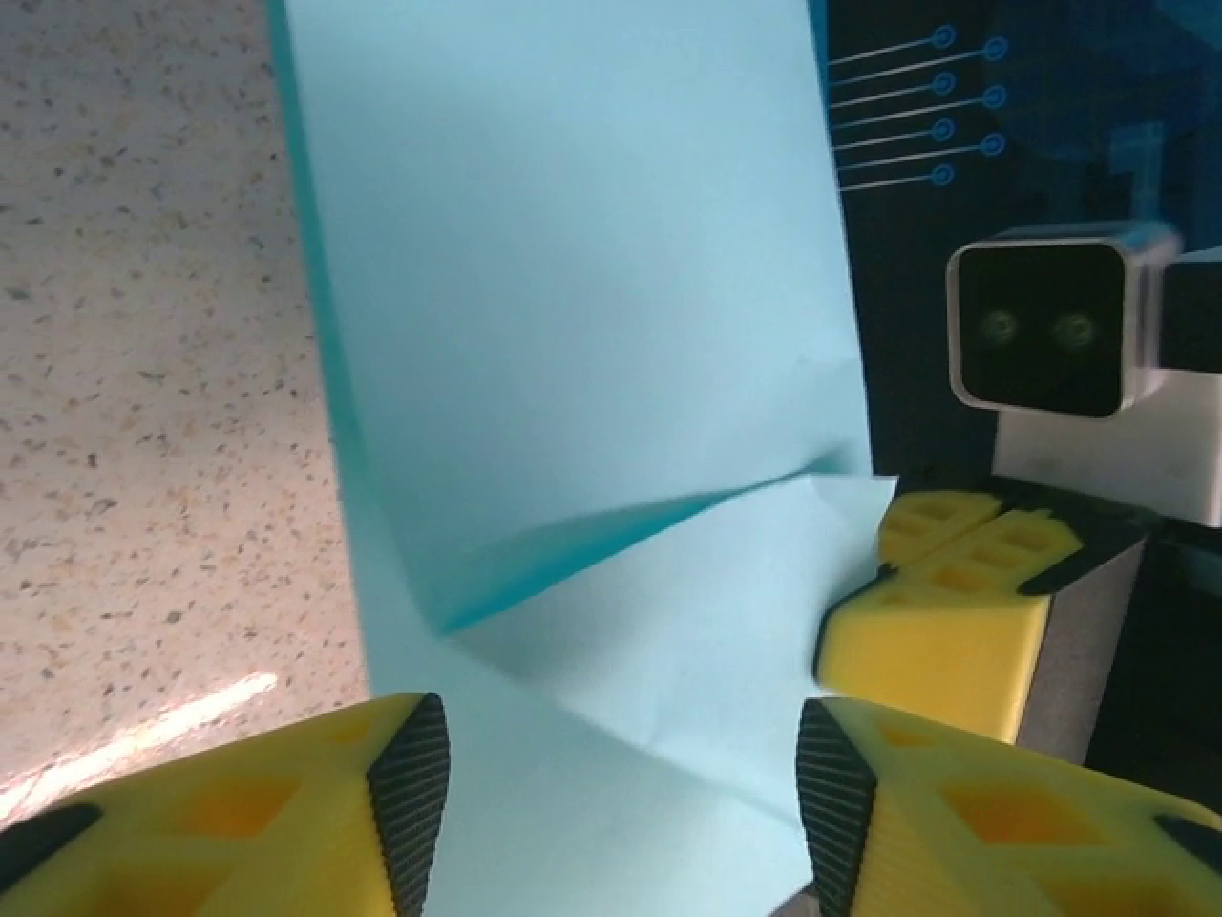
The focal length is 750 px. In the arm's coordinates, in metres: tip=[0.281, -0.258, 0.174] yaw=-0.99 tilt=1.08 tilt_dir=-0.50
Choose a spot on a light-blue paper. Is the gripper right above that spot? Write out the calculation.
Light-blue paper: pixel (569, 209)
Going straight down, the gripper lands at: (53, 582)
Gap right in the image ≈ 0.006 m
Gap up in the image ≈ 0.068 m
Image right, in the arm's axes = (cos(yaw), sin(yaw)) = (cos(-0.99), sin(-0.99)) = (0.549, -0.836)
Image up, in the arm's axes = (-sin(yaw), cos(yaw)) = (0.836, 0.549)
Move = gap right × image right + gap up × image up = 0.006 × (0.549, -0.836) + 0.068 × (0.836, 0.549) = (0.060, 0.032) m
Goal = tip + move = (0.281, -0.258) + (0.060, 0.032) = (0.341, -0.226) m
Length of the move = √(0.060² + 0.032²) = 0.068 m
Lined up (within 0.02 m)? 0.068 ≥ 0.02, so no
